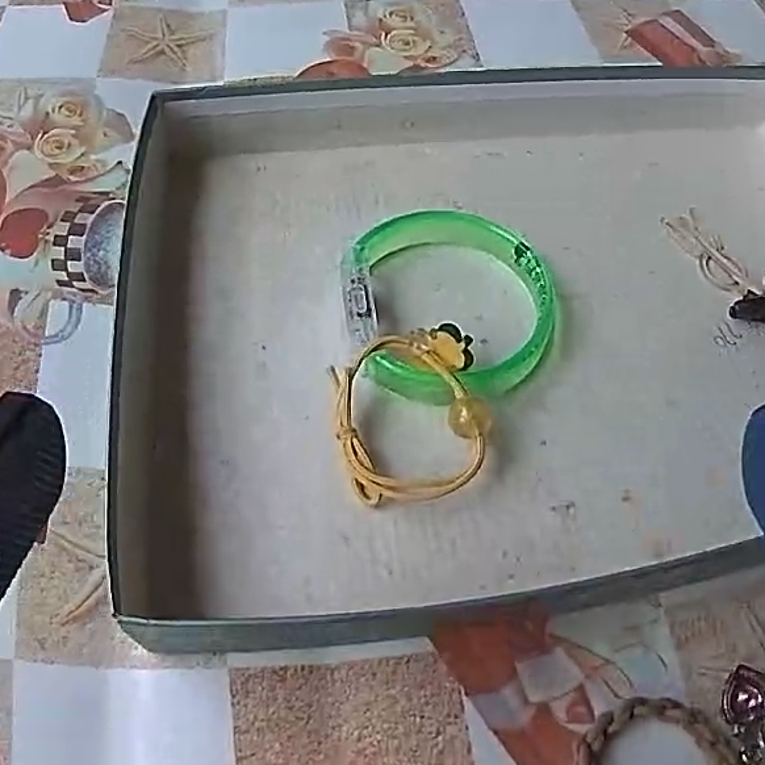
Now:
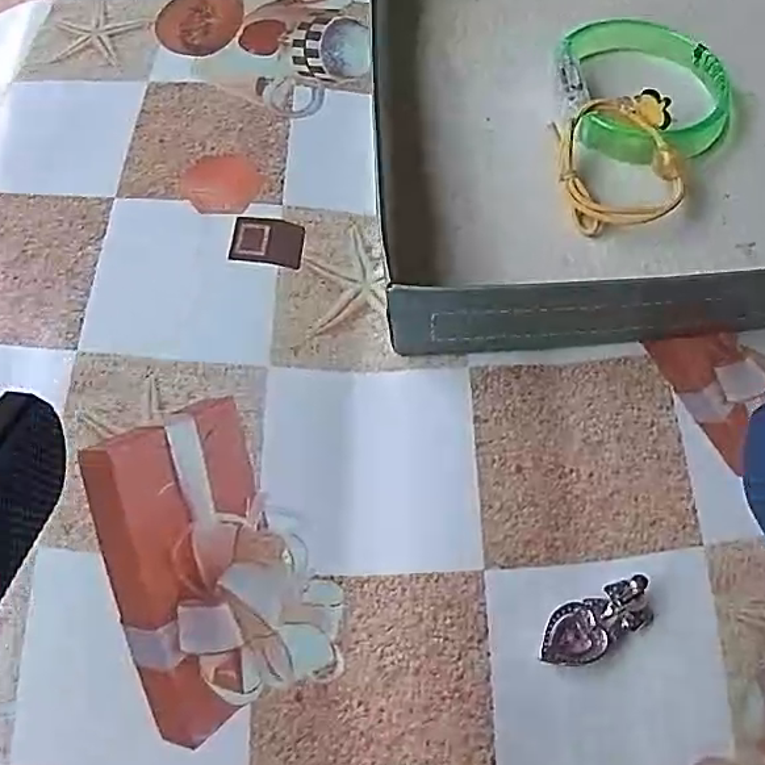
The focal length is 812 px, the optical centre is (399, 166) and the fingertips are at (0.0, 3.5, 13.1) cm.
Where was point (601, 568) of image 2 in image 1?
out of view
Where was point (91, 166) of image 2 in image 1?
out of view
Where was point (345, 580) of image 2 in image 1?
out of view
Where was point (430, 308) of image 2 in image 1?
[166, 633]
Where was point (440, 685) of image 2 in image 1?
out of view
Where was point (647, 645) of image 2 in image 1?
out of view
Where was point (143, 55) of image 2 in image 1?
out of view
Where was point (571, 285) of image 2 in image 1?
[320, 615]
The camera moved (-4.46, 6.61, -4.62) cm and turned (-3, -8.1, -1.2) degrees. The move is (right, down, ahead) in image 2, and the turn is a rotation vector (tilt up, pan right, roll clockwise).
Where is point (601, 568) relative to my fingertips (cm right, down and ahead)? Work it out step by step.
Same point in image 1: out of view, so can't triangulate
Estimated depth ≈ 20.2 cm
Right of the camera ≈ 5.6 cm
Down from the camera ≈ 11.2 cm
Offset = (right, down, depth) − fingertips = (5.6, 11.2, 20.2) − (0.0, 3.5, 13.1) = (5.6, 7.7, 7.1) cm
Would closing now pinch that exact spot? no
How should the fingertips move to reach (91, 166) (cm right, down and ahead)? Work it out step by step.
Same point in image 1: out of view, so can't triangulate
Estimated depth ≈ 30.2 cm
Right of the camera ≈ -12.1 cm
Down from the camera ≈ 0.0 cm
Offset = (right, down, depth) − fingertips = (-12.1, 0.0, 30.2) − (0.0, 3.5, 13.1) = (-12.1, -3.5, 17.1) cm
Would closing now pinch that exact spot? no
